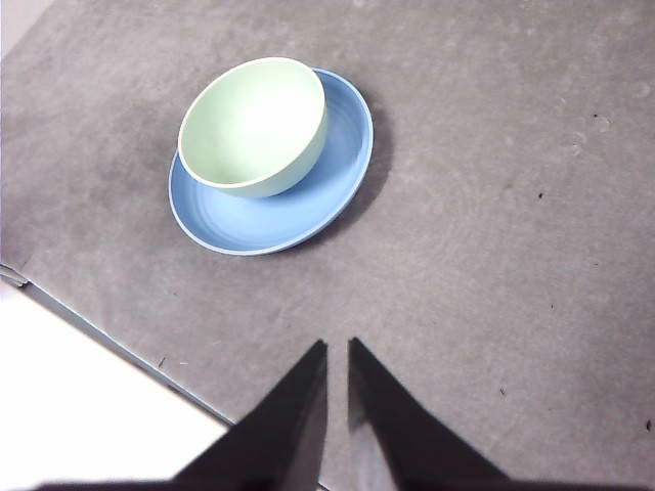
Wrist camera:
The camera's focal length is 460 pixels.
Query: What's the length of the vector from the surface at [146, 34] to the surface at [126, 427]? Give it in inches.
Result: The distance is about 18.9 in.
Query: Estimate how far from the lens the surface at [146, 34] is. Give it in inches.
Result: About 23.5 in from the camera.
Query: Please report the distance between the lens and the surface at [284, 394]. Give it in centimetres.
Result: Close to 9.2 cm.
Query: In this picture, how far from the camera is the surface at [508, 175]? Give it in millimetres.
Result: Looks like 361 mm.
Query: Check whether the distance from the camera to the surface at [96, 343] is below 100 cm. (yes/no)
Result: Yes
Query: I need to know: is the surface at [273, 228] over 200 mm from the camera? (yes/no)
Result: Yes
